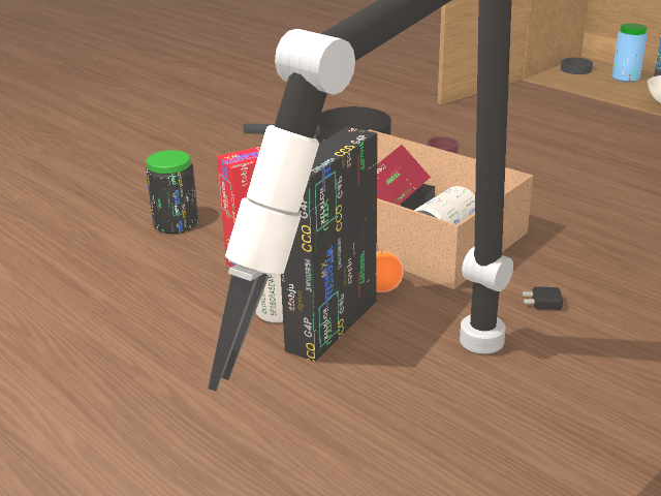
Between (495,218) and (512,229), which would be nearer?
(495,218)

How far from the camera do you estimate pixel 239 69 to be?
254.0 centimetres

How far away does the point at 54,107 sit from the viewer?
7.429ft

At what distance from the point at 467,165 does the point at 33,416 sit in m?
0.90

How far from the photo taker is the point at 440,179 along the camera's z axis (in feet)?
5.53

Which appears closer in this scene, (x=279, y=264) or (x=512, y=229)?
(x=279, y=264)

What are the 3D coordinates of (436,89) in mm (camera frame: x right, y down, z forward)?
(295, -442, 2359)

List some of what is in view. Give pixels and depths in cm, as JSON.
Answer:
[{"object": "charger", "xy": [544, 298], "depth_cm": 136.2}, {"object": "jar", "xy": [171, 191], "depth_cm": 158.3}, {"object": "box", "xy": [333, 246], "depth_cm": 122.4}]

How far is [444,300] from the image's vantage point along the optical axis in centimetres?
140.5

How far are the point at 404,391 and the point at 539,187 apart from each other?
75.3 cm

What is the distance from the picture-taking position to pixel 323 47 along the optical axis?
30.49 inches

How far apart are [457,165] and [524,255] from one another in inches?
9.26

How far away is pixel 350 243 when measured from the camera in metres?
1.27

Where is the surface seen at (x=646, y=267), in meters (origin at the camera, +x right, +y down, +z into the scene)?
(0.560, 0.034, 1.485)

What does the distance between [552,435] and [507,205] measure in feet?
1.67

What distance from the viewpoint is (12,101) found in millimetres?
2312

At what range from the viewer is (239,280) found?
0.81 metres
